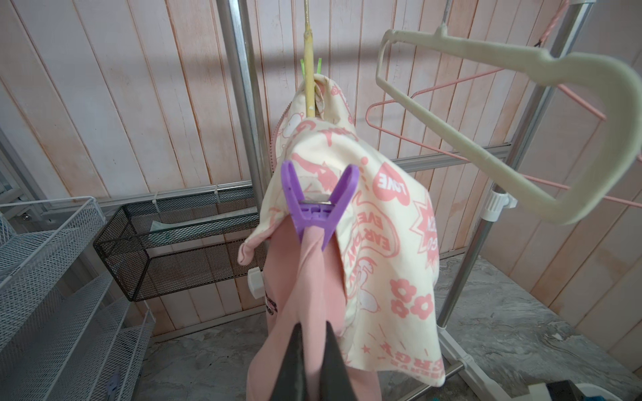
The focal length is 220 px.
The surface at (538, 296) or the surface at (108, 53), farther from camera? the surface at (538, 296)
Need the closer of the surface at (197, 355) and the surface at (217, 201) to the camera. the surface at (217, 201)
What is the distance between the camera and the surface at (199, 79)? 16.1 inches
Distance between the surface at (50, 204) and the surface at (197, 355) please 16.9 inches
Next, the distance between the surface at (203, 197) and the surface at (538, 296). 41.5 inches
Could you estimate how far the surface at (203, 197) is from the camera? 18.7 inches
Give the depth of the surface at (50, 204) relative to the camera. 16.3 inches
